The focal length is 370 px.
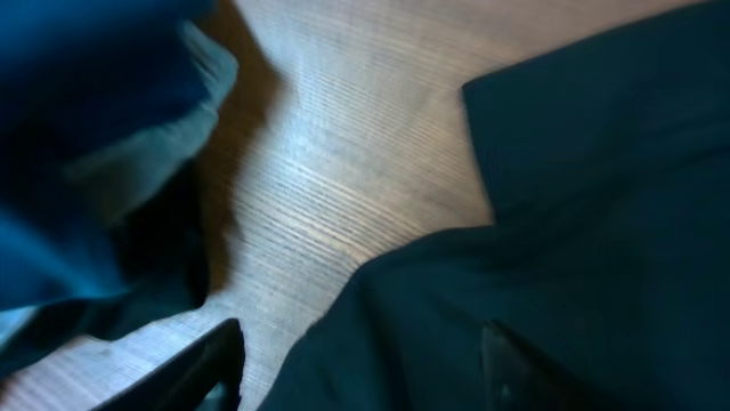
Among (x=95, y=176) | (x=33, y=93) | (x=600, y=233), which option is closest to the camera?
(x=33, y=93)

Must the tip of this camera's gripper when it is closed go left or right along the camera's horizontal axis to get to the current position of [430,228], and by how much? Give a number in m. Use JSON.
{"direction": "right", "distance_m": 0.033}

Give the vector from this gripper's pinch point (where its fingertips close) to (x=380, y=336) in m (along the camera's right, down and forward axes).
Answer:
(0.008, 0.029, 0.085)

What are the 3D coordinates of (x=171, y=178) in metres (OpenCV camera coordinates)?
(-0.097, -0.014, 0.183)

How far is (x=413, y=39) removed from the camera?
186mm

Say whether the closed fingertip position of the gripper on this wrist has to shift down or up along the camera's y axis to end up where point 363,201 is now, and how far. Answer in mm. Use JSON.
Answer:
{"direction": "up", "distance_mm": 36}

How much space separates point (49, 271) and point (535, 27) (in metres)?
0.229

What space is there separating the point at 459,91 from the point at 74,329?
0.217 m

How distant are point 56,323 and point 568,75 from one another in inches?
10.45

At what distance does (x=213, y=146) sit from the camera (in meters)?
0.197

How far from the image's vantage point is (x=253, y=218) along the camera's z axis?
19.4 cm

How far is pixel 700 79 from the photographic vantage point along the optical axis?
0.547 ft

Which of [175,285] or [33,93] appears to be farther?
[175,285]

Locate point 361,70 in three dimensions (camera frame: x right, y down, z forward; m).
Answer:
(-0.003, -0.070, 0.189)

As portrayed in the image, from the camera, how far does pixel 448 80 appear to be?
0.603ft

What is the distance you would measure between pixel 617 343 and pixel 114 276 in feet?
0.717

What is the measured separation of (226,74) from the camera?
7.44 inches

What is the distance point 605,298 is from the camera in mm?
172

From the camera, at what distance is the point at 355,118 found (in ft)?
0.620

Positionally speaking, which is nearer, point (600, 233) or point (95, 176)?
point (95, 176)

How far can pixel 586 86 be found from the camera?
0.173 m

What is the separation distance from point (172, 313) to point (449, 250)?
5.52 inches

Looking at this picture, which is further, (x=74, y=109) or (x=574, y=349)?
(x=574, y=349)

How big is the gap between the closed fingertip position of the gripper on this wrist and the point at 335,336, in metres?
0.095

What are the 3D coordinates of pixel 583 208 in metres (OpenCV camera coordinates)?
(0.101, 0.001, 0.172)

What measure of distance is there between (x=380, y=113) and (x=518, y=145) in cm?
6.9

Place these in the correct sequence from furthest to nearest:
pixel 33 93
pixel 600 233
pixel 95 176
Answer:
pixel 600 233, pixel 95 176, pixel 33 93
